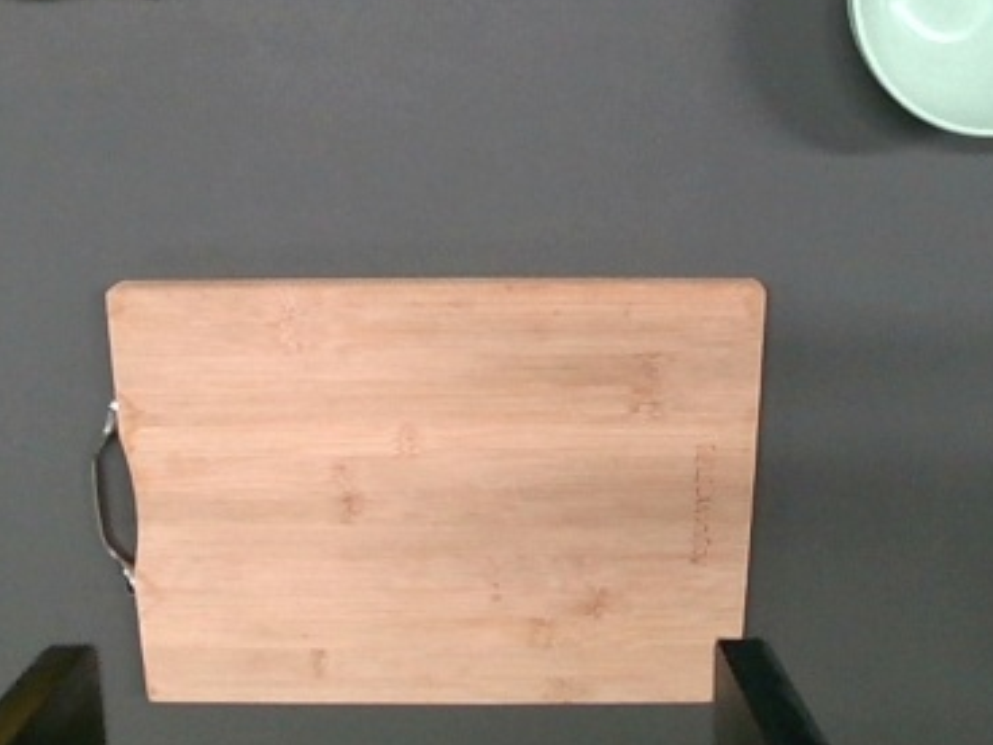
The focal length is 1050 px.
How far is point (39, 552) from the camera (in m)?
0.569
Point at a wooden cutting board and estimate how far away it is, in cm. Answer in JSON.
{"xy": [419, 489], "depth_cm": 54.9}
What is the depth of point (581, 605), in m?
0.566
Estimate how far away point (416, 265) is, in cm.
52.9
